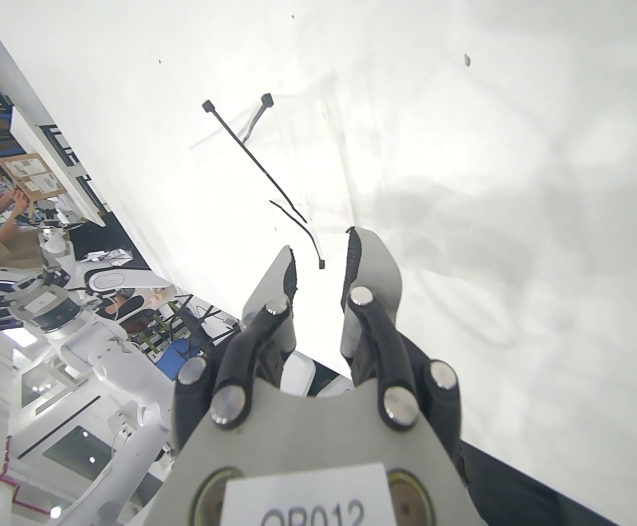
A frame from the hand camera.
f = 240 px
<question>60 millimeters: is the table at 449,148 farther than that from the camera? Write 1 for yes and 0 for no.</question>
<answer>1</answer>
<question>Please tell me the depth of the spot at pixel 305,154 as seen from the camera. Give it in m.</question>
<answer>0.157 meters.</answer>
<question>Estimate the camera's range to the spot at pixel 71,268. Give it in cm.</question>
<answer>121.2 centimeters.</answer>
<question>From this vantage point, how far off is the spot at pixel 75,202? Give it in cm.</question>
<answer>139.3 centimeters.</answer>
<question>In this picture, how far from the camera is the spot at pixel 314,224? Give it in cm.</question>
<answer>18.6 centimeters.</answer>
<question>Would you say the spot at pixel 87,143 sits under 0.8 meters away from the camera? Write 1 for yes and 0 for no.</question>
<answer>1</answer>
